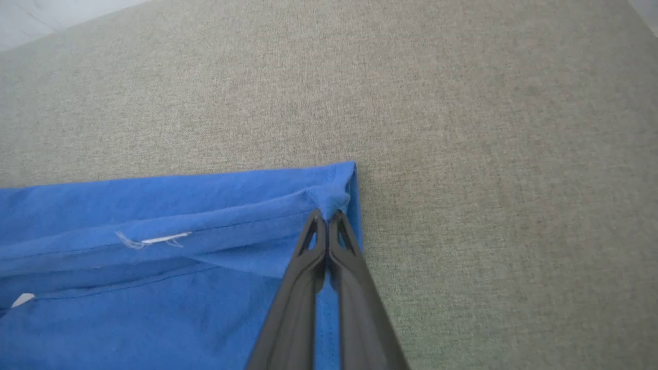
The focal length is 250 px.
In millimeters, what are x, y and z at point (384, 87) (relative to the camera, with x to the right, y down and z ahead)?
(41, -70, 182)

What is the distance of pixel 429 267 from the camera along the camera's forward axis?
0.463 feet

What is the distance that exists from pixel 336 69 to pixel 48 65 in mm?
345

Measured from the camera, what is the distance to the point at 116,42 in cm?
26.6

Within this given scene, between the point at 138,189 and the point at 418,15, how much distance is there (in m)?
0.254

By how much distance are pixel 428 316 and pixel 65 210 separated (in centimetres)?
25.4

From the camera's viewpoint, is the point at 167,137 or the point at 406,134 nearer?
the point at 406,134

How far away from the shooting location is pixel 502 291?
13.3 cm

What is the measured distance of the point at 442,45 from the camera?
0.626 feet

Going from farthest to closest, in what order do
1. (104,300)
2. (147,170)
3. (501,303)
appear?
(147,170), (104,300), (501,303)

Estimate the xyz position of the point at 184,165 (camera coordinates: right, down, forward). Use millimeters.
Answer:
(-104, -13, 182)

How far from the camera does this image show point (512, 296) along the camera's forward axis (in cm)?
13.2

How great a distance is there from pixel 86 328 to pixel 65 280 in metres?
0.035

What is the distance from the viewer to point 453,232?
0.473 feet

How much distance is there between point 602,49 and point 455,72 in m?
0.117

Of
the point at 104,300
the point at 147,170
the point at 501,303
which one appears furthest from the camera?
the point at 147,170

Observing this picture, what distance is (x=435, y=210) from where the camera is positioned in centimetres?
14.9

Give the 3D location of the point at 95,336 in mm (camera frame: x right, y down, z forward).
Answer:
(-142, 94, 147)

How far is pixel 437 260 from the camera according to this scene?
141 millimetres

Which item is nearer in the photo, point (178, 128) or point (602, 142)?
point (602, 142)

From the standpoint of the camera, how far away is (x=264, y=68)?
204mm

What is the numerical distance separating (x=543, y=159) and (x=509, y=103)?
0.141 ft
